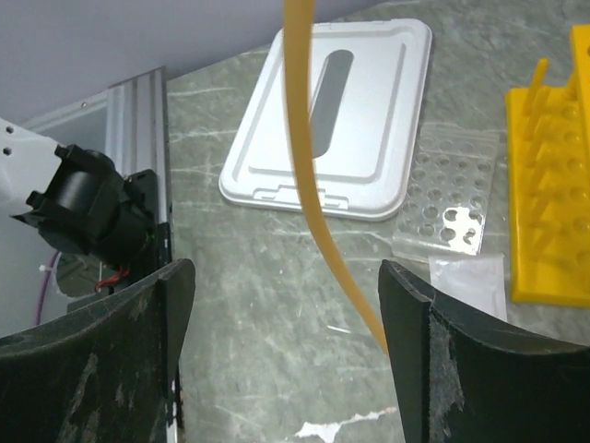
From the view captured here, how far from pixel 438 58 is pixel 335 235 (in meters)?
0.266

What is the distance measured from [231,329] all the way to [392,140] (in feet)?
0.856

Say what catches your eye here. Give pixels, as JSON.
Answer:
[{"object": "hose", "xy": [309, 166]}, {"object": "clear perforated plate", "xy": [452, 189]}]

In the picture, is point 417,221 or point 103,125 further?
point 103,125

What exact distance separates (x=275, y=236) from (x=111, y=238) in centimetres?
16.5

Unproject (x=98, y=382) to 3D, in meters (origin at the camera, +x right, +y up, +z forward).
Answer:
(-0.042, -0.034, 0.085)

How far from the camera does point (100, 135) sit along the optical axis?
23.01 inches

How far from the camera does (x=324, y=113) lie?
1.562 feet

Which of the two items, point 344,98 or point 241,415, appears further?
point 344,98

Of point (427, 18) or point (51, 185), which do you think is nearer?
point (51, 185)

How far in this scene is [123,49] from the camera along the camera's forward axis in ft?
1.900

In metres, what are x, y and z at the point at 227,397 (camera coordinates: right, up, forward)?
(-0.063, -0.162, 0.371)

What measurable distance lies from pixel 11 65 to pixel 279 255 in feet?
1.584

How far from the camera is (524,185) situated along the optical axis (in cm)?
37.4

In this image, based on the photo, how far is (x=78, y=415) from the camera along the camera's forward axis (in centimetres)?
7.7

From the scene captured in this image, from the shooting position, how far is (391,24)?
51.6cm

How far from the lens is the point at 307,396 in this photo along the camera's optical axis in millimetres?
353

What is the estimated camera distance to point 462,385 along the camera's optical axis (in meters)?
0.077
